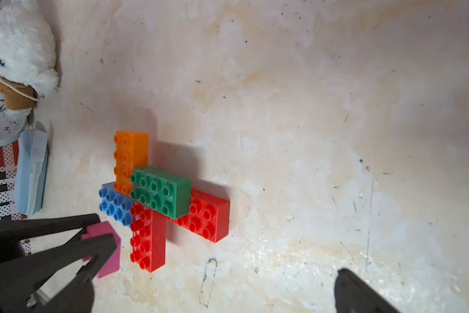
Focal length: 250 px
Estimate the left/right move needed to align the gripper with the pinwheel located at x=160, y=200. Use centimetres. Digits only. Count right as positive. -4.6
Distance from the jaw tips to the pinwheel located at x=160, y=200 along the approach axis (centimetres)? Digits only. 12.1
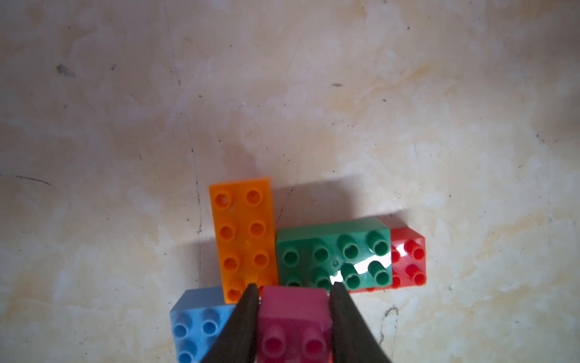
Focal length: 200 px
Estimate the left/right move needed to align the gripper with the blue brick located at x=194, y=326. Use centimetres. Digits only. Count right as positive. -5.6
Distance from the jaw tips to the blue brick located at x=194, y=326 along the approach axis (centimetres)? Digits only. 0.5
